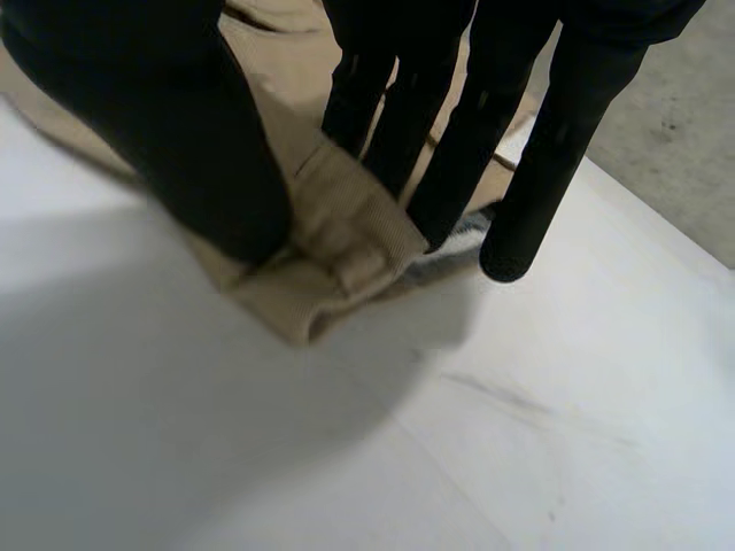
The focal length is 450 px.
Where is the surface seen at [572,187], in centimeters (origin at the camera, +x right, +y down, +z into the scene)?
(22.6, -9.1, 48.8)

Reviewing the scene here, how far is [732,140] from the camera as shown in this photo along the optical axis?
471mm

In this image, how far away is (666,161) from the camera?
507mm

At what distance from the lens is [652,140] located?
1.670 feet

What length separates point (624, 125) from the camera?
521mm

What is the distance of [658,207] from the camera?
52.3 cm

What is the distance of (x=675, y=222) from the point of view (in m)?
0.517

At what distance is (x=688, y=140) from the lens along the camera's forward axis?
49.1 cm

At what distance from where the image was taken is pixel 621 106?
1.697ft

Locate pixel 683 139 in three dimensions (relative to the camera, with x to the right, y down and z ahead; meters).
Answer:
(0.353, -0.146, 0.494)

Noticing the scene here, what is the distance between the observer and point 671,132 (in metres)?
0.498

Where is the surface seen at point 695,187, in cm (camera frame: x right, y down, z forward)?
(37.0, -9.4, 49.9)
